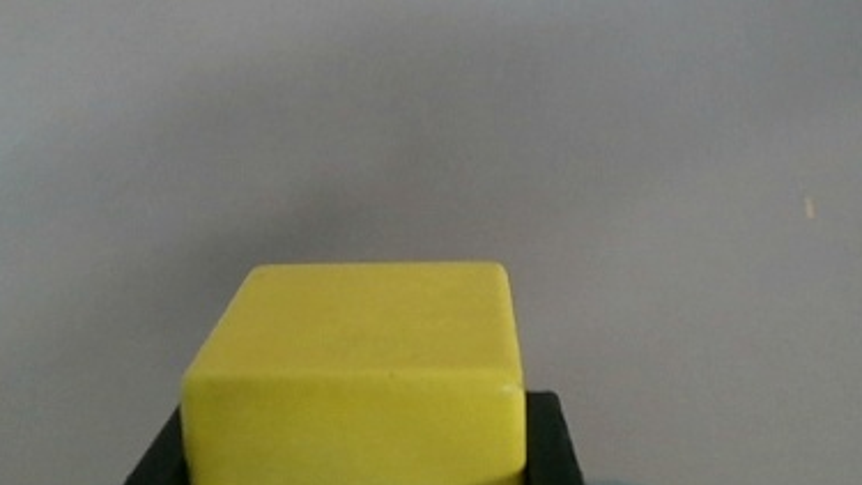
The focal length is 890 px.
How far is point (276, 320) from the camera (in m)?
0.14
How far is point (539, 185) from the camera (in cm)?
39.4
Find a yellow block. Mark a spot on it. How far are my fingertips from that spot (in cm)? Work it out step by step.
Where the fingertips would meet: pixel (367, 435), depth ≈ 16.4 cm
Yellow block: pixel (352, 405), depth ≈ 12.5 cm
Ahead = object depth - fingertip depth = 12.5 - 16.4 = -3.9 cm
Right of the fingertips ≈ 0.0 cm
Down from the fingertips ≈ -1.8 cm
Straight-line distance = sqrt(ahead^2 + right^2 + down^2) = sqrt((-3.9)^2 + 0.0^2 + (-1.8)^2) = 4.3 cm
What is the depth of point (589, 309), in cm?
40.1
